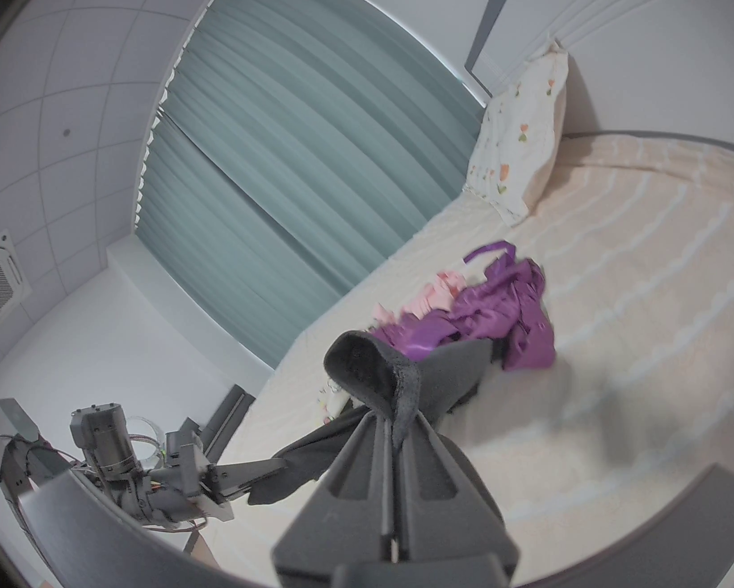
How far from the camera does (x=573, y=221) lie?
30.2cm

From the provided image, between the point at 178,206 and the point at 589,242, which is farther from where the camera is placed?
the point at 178,206

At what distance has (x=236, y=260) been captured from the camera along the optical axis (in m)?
2.072

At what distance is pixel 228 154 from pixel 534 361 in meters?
2.166

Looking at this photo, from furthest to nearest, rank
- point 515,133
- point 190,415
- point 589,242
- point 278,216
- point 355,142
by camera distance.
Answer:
point 190,415, point 278,216, point 355,142, point 515,133, point 589,242

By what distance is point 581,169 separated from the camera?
1.149 feet

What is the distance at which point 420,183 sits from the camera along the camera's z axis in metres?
1.356

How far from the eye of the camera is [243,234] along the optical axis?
6.198 ft

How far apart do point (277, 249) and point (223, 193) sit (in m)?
0.693

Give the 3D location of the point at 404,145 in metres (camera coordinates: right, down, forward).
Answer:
(0.215, -0.910, 1.253)

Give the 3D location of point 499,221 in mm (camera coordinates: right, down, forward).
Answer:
(342, -189, 527)

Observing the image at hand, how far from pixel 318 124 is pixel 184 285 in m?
2.512

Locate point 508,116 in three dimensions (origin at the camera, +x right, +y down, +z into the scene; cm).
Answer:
(37.3, -48.1, 46.0)

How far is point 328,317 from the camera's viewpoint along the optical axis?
1423mm

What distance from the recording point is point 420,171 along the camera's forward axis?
1.316 meters

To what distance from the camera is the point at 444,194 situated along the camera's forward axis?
1.359 metres

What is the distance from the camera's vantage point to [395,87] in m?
1.075

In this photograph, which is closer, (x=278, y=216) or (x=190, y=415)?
(x=278, y=216)

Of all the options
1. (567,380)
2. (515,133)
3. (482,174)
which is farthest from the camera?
(482,174)

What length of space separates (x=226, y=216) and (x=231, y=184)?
305 millimetres

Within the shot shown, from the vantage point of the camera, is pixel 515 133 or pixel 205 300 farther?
pixel 205 300

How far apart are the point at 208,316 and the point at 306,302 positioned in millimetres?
1550

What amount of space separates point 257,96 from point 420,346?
6.284 ft
